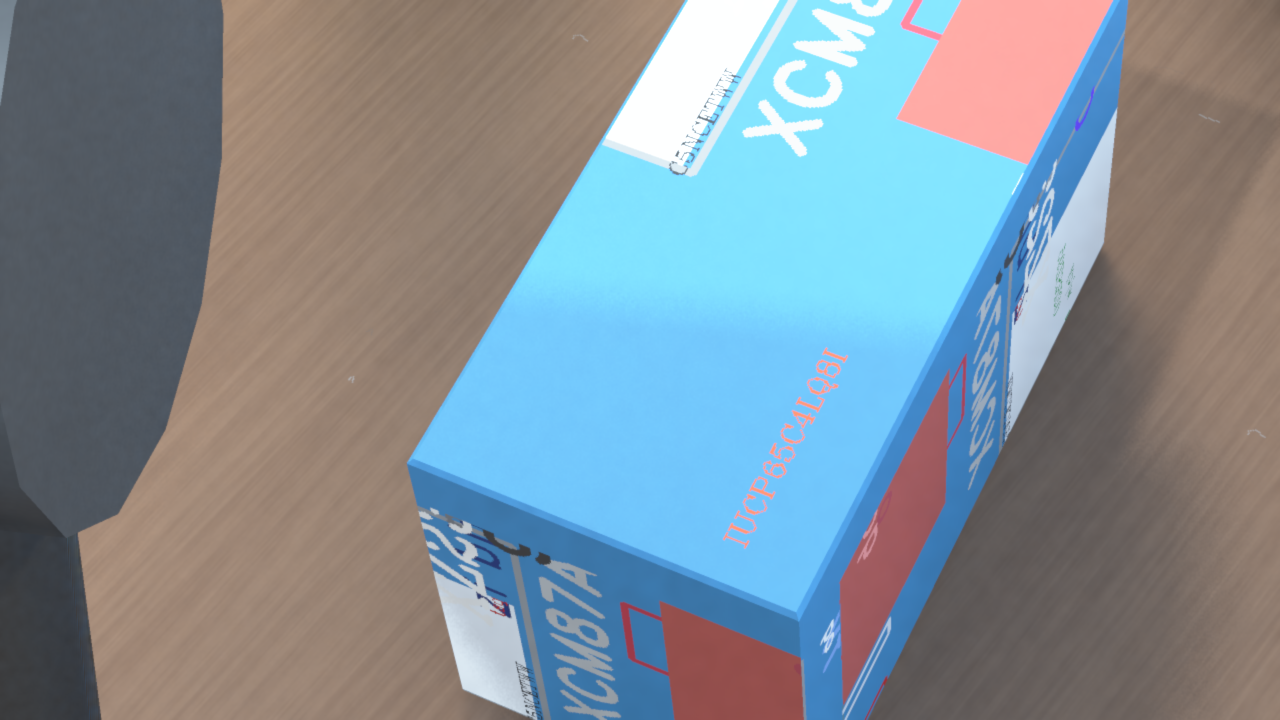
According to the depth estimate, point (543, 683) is 20.7 inches from the camera.
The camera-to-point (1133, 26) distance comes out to 24.1 inches.
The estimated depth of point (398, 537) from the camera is 22.1 inches.
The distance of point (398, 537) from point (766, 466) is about 4.2 inches.
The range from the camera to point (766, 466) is 18.7 inches.
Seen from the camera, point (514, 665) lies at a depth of 20.6 inches.
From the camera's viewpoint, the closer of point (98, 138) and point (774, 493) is point (98, 138).
